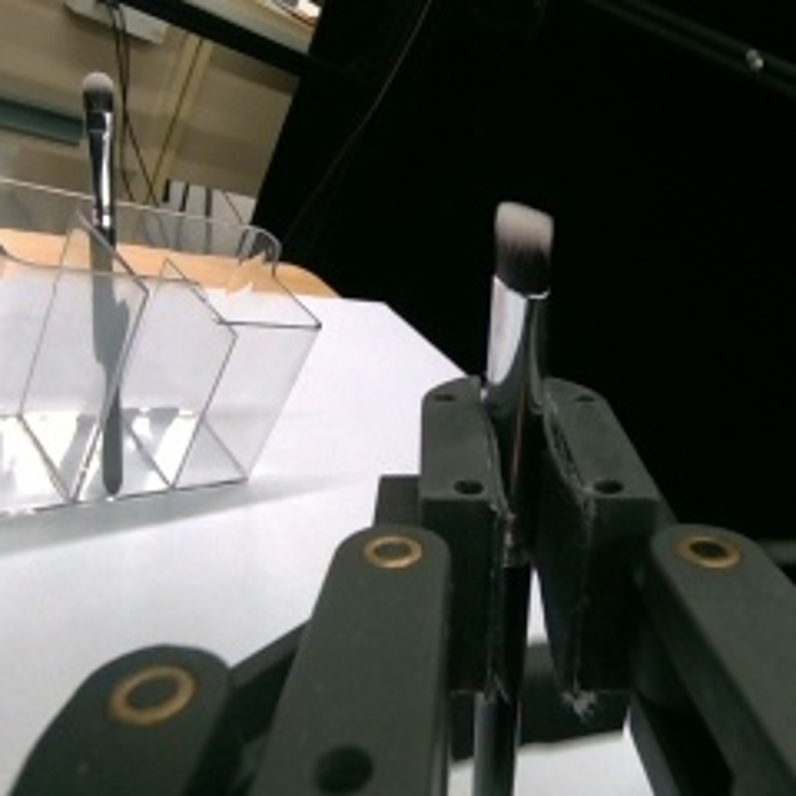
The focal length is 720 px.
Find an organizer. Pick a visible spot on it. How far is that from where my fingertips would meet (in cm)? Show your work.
Where the fingertips would meet: at (496, 445), depth ≈ 11.4 cm
Organizer: at (111, 356), depth ≈ 24.0 cm
Ahead = object depth − fingertip depth = 24.0 − 11.4 = 12.6 cm
Right of the fingertips ≈ -11.8 cm
Down from the fingertips ≈ -2.1 cm
Distance = √(ahead² + right² + down²) = √(12.6² + (-11.8)² + (-2.1)²) = 17.4 cm
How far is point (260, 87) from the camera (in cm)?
150.6
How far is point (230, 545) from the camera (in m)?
0.29
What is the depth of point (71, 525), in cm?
26.3
